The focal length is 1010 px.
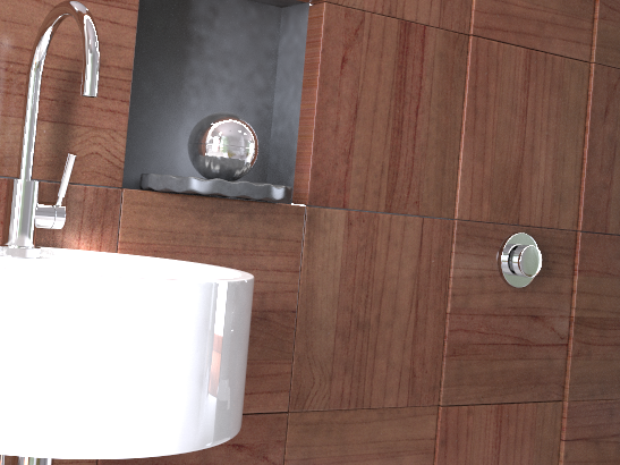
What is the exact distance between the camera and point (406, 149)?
5.48 feet

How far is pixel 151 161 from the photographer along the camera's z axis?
1515mm

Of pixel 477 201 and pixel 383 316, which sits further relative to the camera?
pixel 477 201

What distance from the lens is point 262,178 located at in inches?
64.6

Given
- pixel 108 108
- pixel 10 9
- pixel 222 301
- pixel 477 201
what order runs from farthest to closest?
1. pixel 477 201
2. pixel 108 108
3. pixel 10 9
4. pixel 222 301

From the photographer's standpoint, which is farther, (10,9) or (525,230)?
(525,230)

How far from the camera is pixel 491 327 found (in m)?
1.81

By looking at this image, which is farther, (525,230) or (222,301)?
(525,230)

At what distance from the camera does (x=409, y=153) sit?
167 cm

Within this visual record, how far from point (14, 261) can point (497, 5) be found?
0.99 meters

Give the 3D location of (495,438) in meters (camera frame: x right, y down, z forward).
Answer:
(0.33, 0.36, 1.83)

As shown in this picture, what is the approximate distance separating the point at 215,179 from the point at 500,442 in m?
0.81

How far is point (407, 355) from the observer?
170 centimetres

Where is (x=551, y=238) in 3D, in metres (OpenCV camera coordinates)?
(0.44, 0.01, 1.89)

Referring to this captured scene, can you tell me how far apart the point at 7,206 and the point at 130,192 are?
0.67ft

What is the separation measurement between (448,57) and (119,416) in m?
1.00

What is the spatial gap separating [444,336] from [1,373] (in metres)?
0.99

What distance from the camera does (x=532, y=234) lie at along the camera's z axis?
1.86 meters

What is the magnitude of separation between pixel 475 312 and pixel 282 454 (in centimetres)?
45

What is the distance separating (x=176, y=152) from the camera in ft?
5.06

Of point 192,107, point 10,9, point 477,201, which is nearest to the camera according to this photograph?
point 10,9

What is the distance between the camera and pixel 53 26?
46.6 inches

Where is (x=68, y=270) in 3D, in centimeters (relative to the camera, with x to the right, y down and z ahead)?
(-30, 5, 124)
